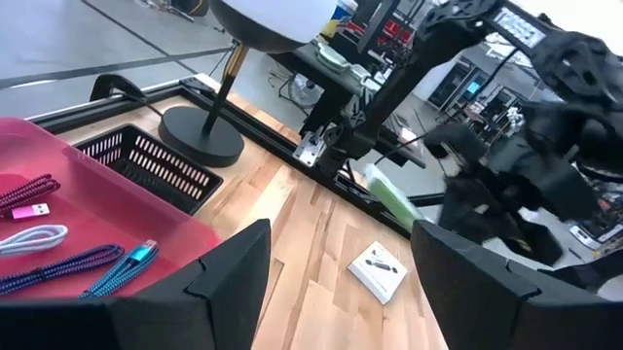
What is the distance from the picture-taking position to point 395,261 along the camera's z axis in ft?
2.456

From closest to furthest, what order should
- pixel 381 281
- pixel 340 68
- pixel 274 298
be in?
pixel 274 298, pixel 381 281, pixel 340 68

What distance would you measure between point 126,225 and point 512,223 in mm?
468

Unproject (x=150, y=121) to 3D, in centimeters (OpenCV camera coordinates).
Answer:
(-34.8, -12.2, 66.6)

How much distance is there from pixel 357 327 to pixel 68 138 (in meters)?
0.567

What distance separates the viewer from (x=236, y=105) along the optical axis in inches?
35.06

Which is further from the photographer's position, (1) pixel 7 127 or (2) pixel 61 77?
(2) pixel 61 77

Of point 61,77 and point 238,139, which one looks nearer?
point 238,139

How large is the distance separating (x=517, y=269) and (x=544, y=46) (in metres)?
0.428

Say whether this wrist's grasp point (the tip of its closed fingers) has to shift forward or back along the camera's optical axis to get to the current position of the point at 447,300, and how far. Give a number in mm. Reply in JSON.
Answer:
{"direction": "back", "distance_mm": 27}

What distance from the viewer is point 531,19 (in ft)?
1.333

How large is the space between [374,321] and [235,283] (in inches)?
21.88

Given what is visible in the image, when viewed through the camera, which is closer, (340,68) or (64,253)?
(64,253)

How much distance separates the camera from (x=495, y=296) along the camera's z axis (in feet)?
0.210

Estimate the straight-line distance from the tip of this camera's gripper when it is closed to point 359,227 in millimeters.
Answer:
698

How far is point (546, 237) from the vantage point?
0.320 m

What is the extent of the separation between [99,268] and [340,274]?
394 mm

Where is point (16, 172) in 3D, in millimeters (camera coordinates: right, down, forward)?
(-389, -8, 407)

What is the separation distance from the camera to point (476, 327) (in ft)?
0.233

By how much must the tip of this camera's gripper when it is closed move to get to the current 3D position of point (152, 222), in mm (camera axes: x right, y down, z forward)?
(-224, 39, 304)

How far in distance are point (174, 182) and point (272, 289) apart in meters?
0.242

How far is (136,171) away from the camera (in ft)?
1.699

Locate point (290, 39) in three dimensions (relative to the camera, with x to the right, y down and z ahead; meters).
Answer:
(-0.044, -0.260, 0.587)

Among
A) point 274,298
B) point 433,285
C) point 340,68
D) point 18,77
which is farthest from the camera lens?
point 18,77

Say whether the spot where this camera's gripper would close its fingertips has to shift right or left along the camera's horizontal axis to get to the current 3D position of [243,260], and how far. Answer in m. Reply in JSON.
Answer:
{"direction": "left", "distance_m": 0.027}

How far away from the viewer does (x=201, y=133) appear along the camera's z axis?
0.674m

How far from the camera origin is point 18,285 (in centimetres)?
30.3
